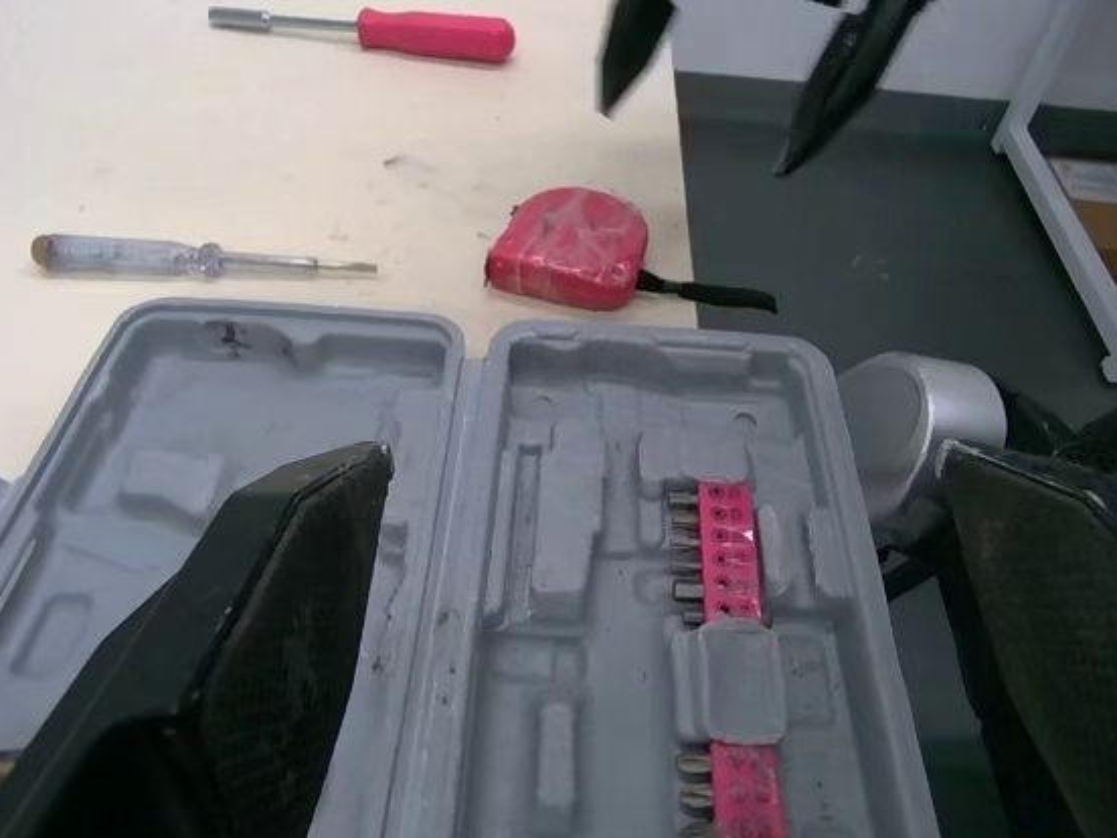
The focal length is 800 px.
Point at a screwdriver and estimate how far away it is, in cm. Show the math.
Position in the image: (419, 33)
Opposite edges: (208, 19), (515, 42)
Apparent size = √((515 - 208)² + (42 - 19)²) = 308 px
Physical size ≈ 17.2 cm
Distance = focal length · physical size / apparent size = 800 · 17.2 / 308 = 44.7 cm
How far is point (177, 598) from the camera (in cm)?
6.2
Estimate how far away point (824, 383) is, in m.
0.26
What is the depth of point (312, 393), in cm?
26.7
